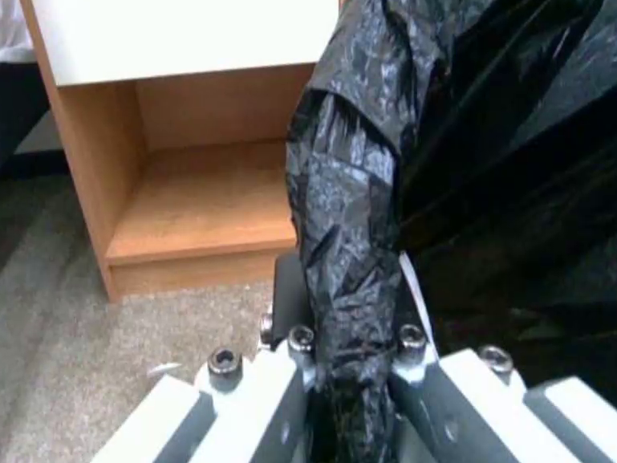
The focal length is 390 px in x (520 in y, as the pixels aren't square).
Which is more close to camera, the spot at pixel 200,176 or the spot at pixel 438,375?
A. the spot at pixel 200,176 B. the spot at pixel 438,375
B.
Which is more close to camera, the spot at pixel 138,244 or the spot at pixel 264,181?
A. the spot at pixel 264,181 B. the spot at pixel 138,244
B.
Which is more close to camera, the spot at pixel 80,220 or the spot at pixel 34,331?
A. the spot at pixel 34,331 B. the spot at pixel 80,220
A.
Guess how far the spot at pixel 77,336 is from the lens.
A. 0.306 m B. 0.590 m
B.
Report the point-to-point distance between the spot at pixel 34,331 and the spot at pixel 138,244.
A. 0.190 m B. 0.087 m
A.
